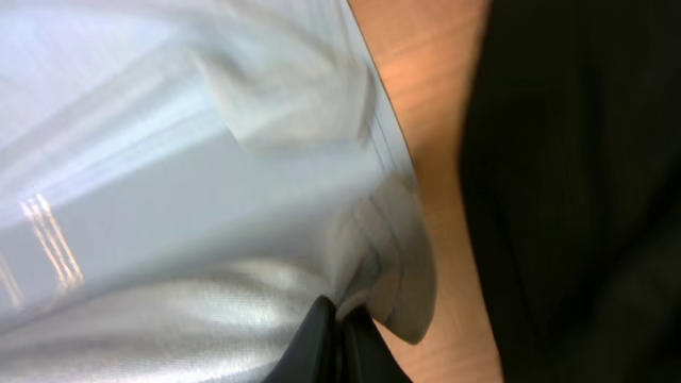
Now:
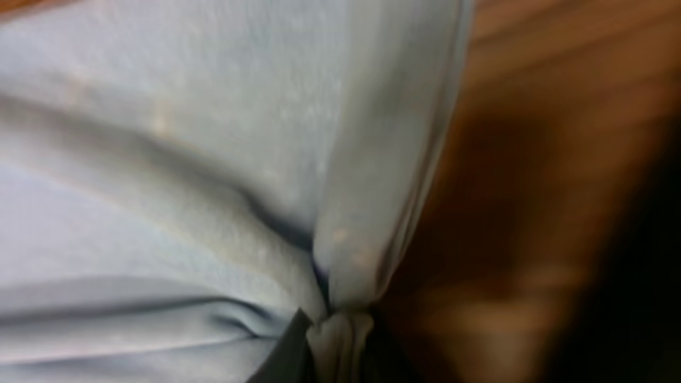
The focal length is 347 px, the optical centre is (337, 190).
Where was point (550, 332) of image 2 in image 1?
[480, 65]
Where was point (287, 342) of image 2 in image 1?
on the gripper
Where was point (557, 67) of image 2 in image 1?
out of view
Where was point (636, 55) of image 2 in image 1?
out of view
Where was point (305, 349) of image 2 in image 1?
on the gripper
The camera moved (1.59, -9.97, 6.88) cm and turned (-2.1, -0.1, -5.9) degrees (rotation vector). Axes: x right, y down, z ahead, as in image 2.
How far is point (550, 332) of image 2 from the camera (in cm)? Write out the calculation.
In image 1: (480, 65)
Lens distortion: small
Corrected for the turn = (480, 65) rotated by (2.1, 0.1, 5.9) degrees = (496, 66)
Parallax in y = 66 - 332 = -266 px
Pixels from centre = 66 - 190 = -124 px
Depth = (focal length × move down - pixels from centre × move ahead) / parallax = (347 × (-9.97) - (-124) × 6.88) / (-266) = (-3459.59 - (-853.12)) / (-266) = -2606.47 / (-266) = 9.8 cm
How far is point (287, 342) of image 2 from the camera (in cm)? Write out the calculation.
In image 1: it moves with the camera, so can't triangulate
Depth ≈ 6.7 cm
